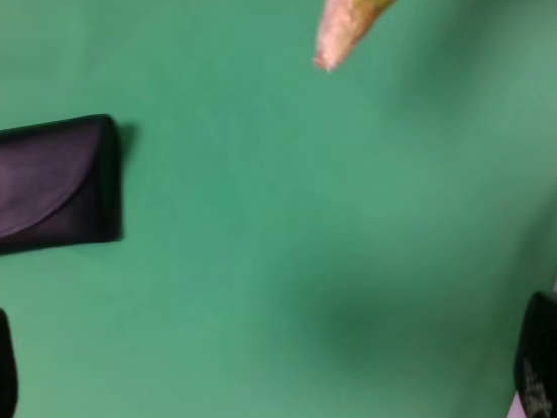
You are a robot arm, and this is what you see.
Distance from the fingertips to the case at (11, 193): 165mm.
